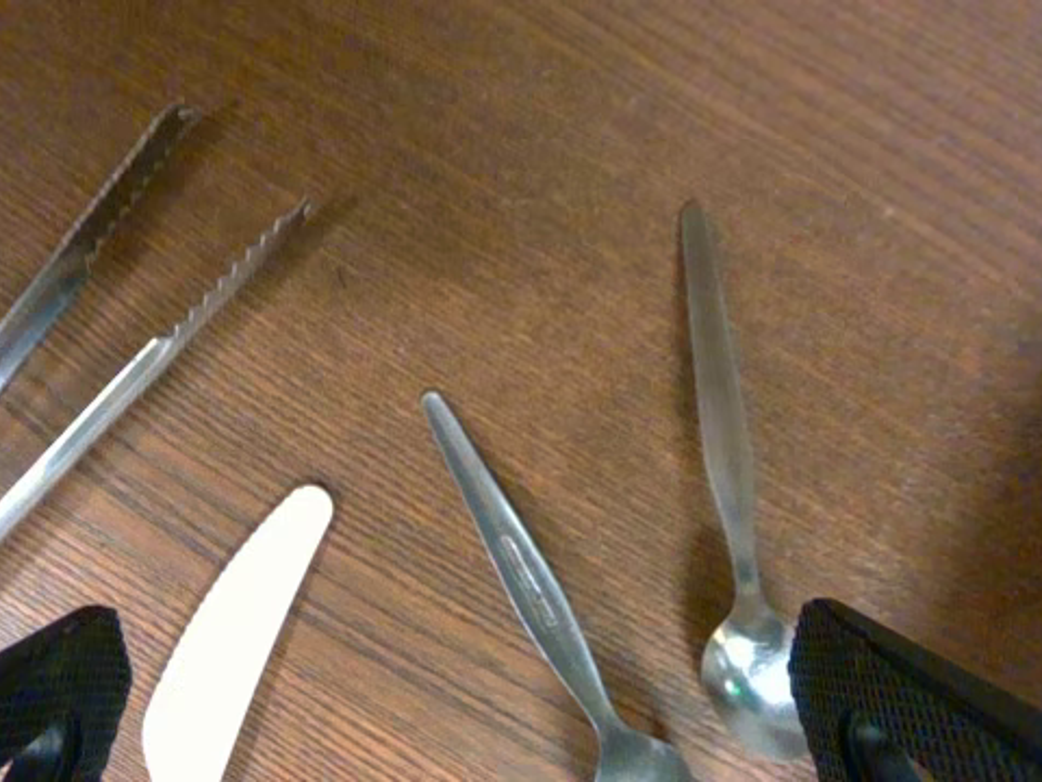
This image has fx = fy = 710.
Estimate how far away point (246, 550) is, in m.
0.17
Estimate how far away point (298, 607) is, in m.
0.17
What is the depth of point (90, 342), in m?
0.18
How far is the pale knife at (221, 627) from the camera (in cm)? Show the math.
Real size ≈ 2.1 cm
Edge pixels: (193, 615), (273, 649)
Size in pixels = √((273 − 193)² + (649 − 615)²) = 87 px
Depth = focal length × real size ÷ size in pixels = 710 × 2.1 ÷ 87 = 17.1 cm
